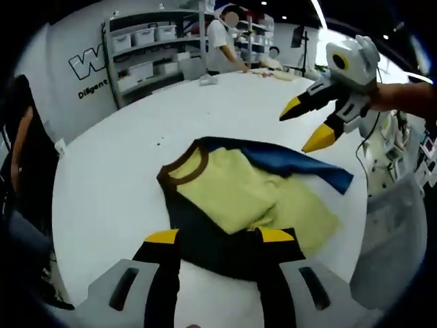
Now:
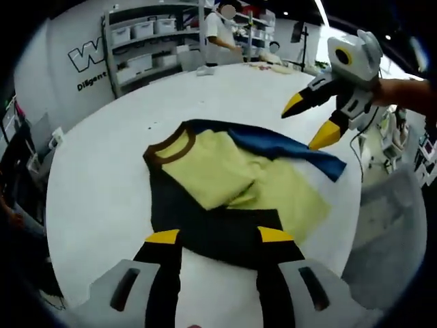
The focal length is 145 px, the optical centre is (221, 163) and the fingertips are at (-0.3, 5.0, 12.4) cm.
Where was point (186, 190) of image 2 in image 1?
[206, 214]
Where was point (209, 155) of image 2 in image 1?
[225, 175]
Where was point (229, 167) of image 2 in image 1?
[247, 190]
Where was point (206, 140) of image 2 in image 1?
[219, 158]
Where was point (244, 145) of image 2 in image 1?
[258, 163]
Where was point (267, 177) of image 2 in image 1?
[282, 196]
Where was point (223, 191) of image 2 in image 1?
[244, 215]
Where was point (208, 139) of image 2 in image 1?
[221, 157]
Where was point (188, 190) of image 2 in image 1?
[209, 215]
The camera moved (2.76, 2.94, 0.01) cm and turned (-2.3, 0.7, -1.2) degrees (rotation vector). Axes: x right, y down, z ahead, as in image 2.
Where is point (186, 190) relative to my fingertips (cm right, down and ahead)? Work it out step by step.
In image 1: (206, 214)
Lens distortion: small
Without the rotation = (206, 214) rotated by (2.3, -0.7, 1.2) degrees = (203, 207)
Shift in x = 203 - 186 = 17 px
Pixels from centre = 203 - 221 = -18 px
Depth = (focal length · move right - pixels from centre · move ahead) / shift = (145 · 2.76 - (-18) · 0.01) / 17 = (400.2 - (-0.18)) / 17 = 400.38 / 17 = 23.6 cm
Right of the camera = (x - centre x) · depth / focal length = (186 - 221) · 23.6 / 145 = -5.7 cm
Down from the camera = (y - centre y) · depth / focal length = (190 - 163) · 23.6 / 145 = 4.4 cm
From the fingertips = (right, down, depth) - fingertips = (-5.7, 4.4, 23.6) - (-0.3, 5.0, 12.4) = (-5.4, -0.6, 11.2) cm
Would closing now pinch that exact spot? no
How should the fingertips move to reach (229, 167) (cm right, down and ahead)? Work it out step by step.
In image 1: (247, 190)
Lens distortion: small
Without the rotation = (247, 190) rotated by (2.3, -0.7, 1.2) degrees = (245, 184)
Shift in y = 184 - 167 = 17 px
Pixels from centre = 184 - 163 = 21 px
Depth = (focal length · move down - pixels from centre · move ahead) / shift = (145 · 2.94 - 21 · 0.01) / 17 = (426.3 - 0.21) / 17 = 426.09 / 17 = 25.1 cm
Right of the camera = (x - centre x) · depth / focal length = (229 - 221) · 25.1 / 145 = 1.4 cm
Down from the camera = (y - centre y) · depth / focal length = (167 - 163) · 25.1 / 145 = 0.7 cm
From the fingertips = (right, down, depth) - fingertips = (1.4, 0.7, 25.1) - (-0.3, 5.0, 12.4) = (1.7, -4.3, 12.7) cm
Would closing now pinch that exact spot? no
